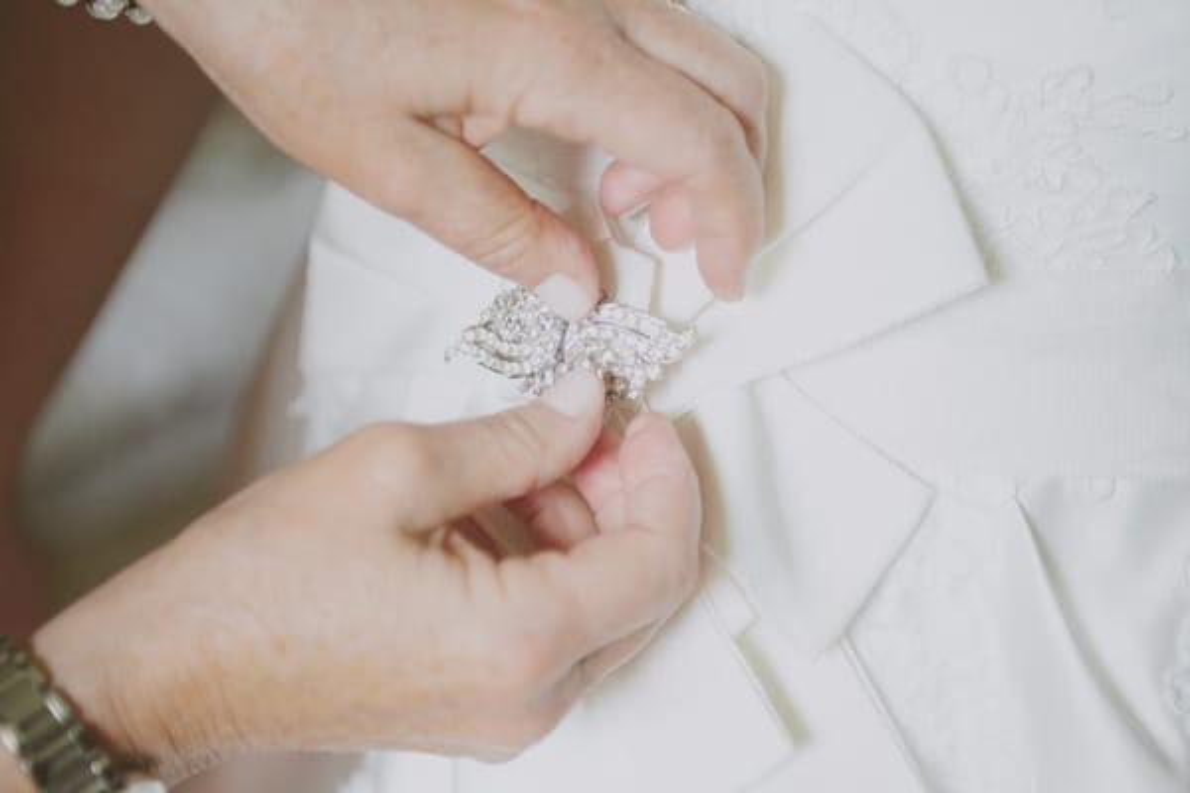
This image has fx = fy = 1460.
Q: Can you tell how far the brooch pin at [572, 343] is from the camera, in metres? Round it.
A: The camera is 0.39 m from the brooch pin at [572, 343].
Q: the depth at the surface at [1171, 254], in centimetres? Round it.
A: 38 cm.
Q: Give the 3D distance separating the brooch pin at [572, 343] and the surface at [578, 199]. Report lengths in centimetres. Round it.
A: They're about 5 cm apart.
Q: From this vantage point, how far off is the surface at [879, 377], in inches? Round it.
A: Somewhere near 16 in.
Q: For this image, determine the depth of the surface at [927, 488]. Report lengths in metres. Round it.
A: It's about 0.39 m away.
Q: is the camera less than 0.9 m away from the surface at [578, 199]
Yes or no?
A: Yes
